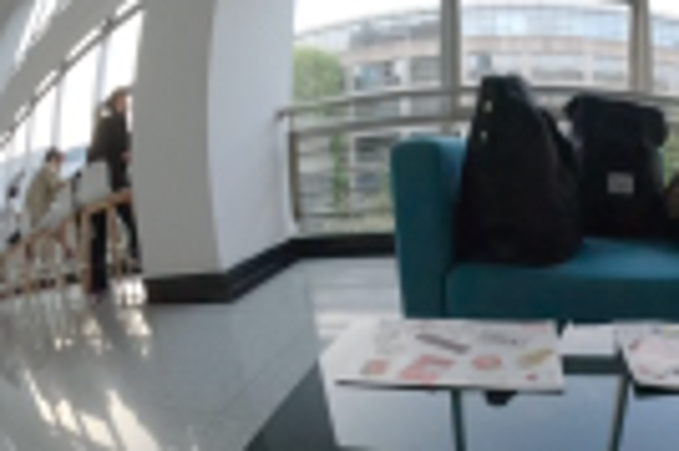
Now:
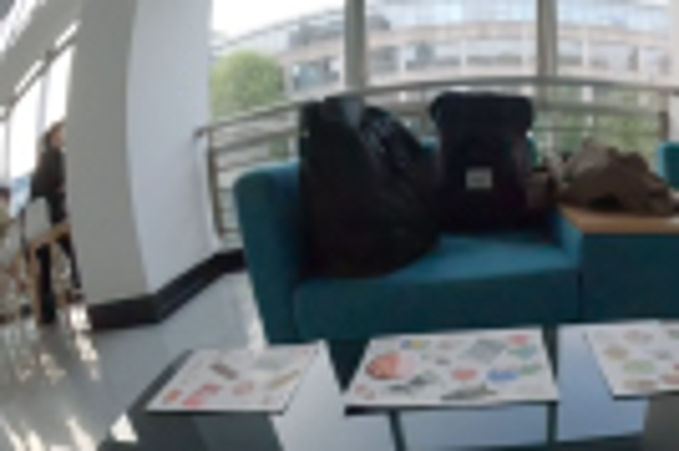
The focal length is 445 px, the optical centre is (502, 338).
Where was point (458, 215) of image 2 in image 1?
[597, 217]
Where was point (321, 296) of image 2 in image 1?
[483, 281]
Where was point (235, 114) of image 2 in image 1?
[319, 100]
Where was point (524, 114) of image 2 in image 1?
[657, 125]
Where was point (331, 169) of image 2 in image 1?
[508, 150]
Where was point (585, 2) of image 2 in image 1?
[678, 22]
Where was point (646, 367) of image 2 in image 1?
out of view
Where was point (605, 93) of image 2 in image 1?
out of view
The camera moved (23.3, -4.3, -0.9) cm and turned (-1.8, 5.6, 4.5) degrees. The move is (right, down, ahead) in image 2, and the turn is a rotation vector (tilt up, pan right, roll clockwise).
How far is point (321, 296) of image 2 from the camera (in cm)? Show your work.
In image 1: (483, 281)
Lens distortion: too large to triangulate
Depth by eye: about 82.8 cm
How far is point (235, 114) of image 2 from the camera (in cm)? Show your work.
In image 1: (319, 100)
Lens distortion: too large to triangulate
Depth by eye: about 237.1 cm
